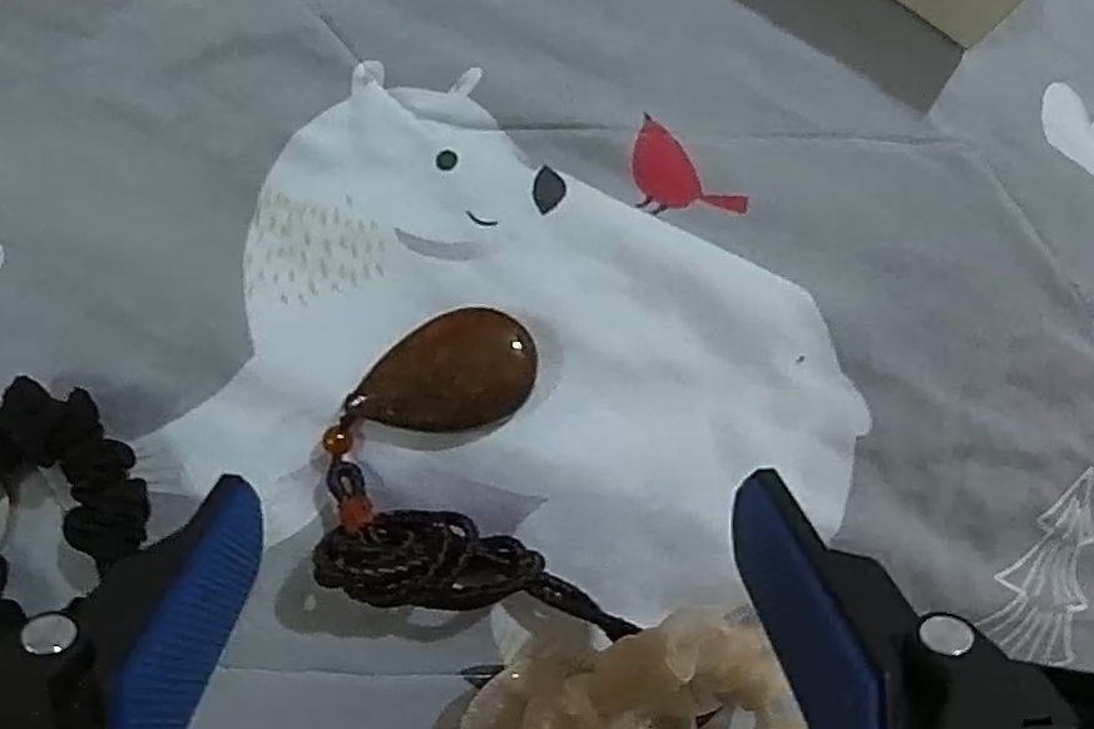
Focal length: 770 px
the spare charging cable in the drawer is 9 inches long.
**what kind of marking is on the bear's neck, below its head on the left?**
small tan dashes

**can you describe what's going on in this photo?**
a gripper with two blue-padded fingers is held over a grey cloth printed with a white bear and a small bird. a shiny brown pendant on a bundled dark cord is lying on the cloth. there's a black scrunchie off to the left and a beige, bunched-up item at the bottom.

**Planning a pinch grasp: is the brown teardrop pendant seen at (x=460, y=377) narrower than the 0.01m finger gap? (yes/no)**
No

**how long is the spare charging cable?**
the spare charging cable is 9 inches long.

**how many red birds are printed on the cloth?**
just one

